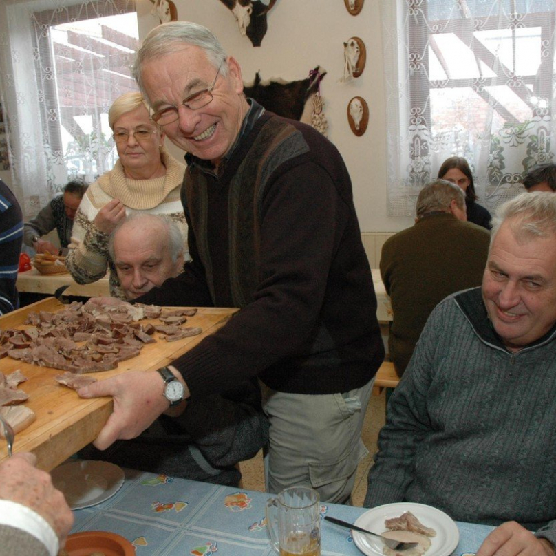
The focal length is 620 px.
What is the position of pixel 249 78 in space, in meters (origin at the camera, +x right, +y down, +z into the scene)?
(-0.23, -1.63, 5.05)

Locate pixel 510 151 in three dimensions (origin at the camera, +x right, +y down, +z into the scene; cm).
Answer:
(164, -90, 436)

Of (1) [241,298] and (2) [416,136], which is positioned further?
(2) [416,136]

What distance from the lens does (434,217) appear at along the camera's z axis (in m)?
3.03

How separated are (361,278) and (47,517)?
1045mm

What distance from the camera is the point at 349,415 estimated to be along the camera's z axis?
65.2 inches

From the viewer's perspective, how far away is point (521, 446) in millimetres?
1382

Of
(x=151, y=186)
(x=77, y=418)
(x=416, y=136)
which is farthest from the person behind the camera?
(x=416, y=136)

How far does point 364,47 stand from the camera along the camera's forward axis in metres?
4.62

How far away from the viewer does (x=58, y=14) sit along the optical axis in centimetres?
559

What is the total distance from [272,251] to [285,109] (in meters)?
3.84

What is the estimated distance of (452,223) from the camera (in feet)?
9.75

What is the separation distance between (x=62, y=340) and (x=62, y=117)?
489cm

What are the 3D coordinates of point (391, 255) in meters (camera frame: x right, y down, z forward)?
(0.57, -0.11, 3.10)

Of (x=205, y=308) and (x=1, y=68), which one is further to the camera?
(x=1, y=68)

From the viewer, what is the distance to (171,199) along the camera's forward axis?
103 inches

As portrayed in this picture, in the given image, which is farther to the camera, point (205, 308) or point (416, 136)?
point (416, 136)

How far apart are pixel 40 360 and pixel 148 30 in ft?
15.4

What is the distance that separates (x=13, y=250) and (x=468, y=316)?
1496 millimetres

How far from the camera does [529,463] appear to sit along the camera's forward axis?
1.37m

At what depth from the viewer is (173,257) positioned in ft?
7.23

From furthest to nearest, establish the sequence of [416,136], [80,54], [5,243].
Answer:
[80,54] → [416,136] → [5,243]

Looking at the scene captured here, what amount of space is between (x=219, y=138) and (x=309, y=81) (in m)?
3.53
